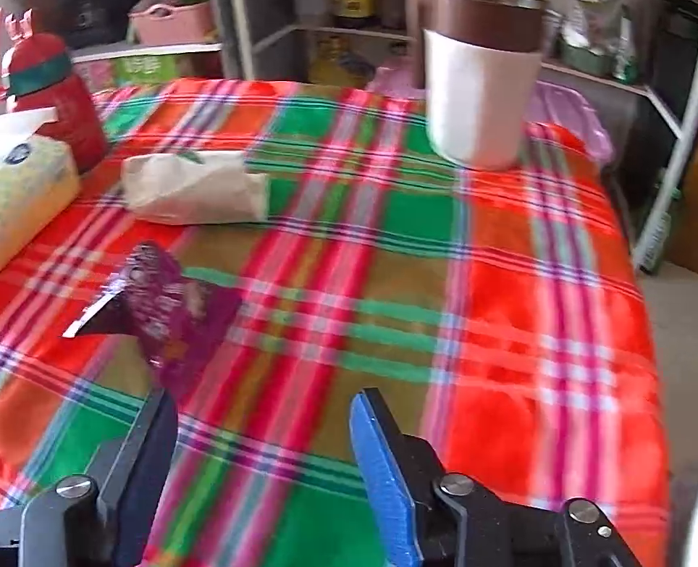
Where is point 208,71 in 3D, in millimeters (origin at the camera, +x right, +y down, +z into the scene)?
(-330, -537, 989)

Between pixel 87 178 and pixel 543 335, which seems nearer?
pixel 543 335

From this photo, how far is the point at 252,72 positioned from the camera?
3.071ft

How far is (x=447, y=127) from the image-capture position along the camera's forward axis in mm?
307

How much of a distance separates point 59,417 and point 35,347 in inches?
1.96

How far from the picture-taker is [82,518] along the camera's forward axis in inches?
2.35

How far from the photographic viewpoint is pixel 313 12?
40.61 inches

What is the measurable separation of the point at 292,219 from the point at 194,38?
0.85 meters

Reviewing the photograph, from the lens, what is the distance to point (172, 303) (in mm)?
183

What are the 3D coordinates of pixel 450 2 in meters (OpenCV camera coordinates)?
(0.074, -0.178, 0.242)

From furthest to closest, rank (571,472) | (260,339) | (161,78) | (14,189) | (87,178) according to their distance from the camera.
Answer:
(161,78) > (87,178) > (14,189) > (260,339) > (571,472)

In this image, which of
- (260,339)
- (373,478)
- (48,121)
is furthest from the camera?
(48,121)

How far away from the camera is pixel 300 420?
0.18m

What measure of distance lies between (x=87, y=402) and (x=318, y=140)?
0.838 ft

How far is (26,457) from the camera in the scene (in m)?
0.15

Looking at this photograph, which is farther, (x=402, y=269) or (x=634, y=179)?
(x=634, y=179)

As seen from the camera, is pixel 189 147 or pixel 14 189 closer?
pixel 14 189

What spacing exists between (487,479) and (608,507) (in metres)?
0.06

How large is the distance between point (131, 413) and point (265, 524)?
79mm

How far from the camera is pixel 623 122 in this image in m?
1.06

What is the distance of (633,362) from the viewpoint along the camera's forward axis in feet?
0.65

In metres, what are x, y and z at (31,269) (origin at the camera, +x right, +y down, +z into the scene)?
(-0.203, -0.010, 0.235)

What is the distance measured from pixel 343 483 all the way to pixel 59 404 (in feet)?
0.45
